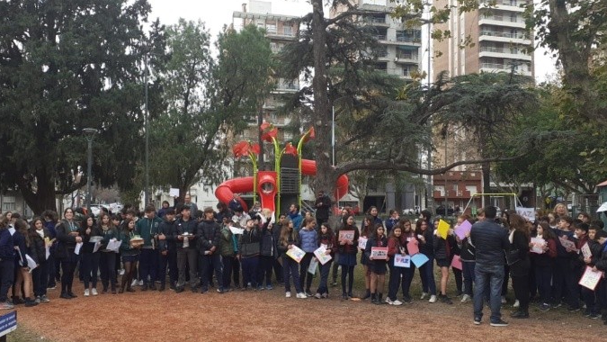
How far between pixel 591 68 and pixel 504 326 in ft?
31.7

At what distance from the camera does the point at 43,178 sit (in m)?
27.4

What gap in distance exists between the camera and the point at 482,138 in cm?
2016

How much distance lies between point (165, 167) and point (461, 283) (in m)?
23.4

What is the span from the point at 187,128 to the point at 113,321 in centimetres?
2509

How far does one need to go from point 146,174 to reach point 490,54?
59.9 meters

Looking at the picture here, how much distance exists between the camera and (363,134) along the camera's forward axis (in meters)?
20.9

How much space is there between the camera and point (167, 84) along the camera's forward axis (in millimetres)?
34887

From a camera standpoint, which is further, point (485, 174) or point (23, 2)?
point (485, 174)

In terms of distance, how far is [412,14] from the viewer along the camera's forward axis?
1275cm

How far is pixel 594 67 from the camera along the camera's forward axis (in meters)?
15.9

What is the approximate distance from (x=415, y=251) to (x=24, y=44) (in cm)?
2137

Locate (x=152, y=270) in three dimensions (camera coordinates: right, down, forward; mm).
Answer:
(-3464, 2278, 13405)

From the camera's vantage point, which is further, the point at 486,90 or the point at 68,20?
the point at 68,20

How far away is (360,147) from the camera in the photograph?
72.1ft

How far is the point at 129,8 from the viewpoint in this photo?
94.7 feet

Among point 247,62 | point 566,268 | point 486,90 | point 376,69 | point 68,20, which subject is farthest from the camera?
point 247,62

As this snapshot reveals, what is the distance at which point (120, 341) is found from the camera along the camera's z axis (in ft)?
28.4

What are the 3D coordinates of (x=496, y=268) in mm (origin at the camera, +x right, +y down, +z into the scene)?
(3282, 1657, 9974)

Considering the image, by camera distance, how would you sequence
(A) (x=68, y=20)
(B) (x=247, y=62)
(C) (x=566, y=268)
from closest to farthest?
(C) (x=566, y=268) → (A) (x=68, y=20) → (B) (x=247, y=62)

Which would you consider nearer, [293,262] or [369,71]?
[293,262]

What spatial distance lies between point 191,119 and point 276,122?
30533 millimetres

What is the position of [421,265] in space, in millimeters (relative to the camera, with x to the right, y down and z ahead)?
(2405, 1919, 11985)
